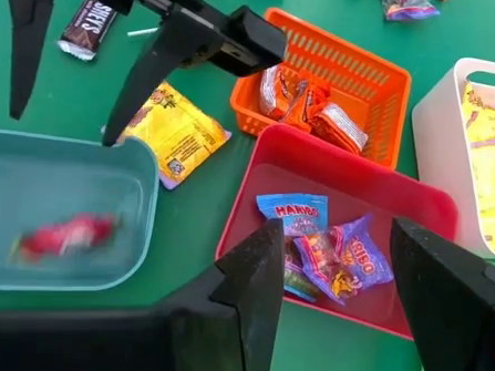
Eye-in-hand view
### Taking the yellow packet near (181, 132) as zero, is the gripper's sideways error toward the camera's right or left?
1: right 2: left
1

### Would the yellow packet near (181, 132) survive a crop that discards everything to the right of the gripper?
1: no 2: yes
2

